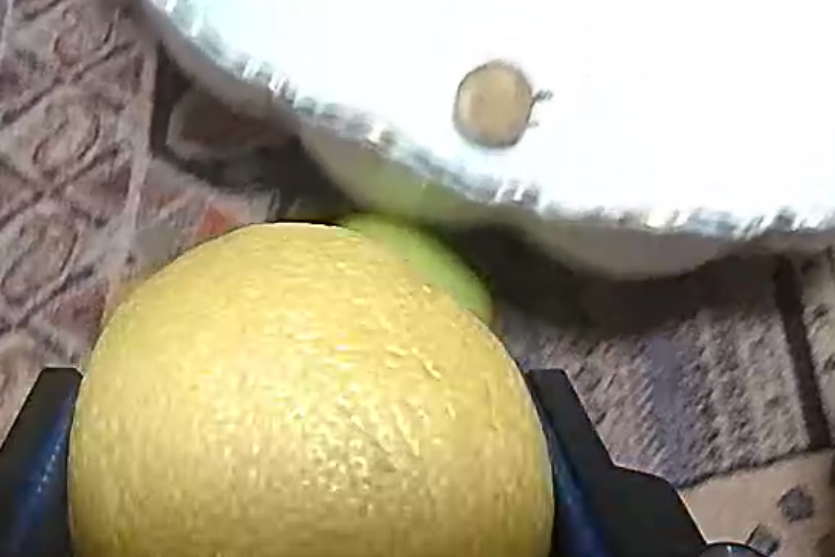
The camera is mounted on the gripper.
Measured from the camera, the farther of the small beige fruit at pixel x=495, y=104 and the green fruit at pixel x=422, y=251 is the small beige fruit.
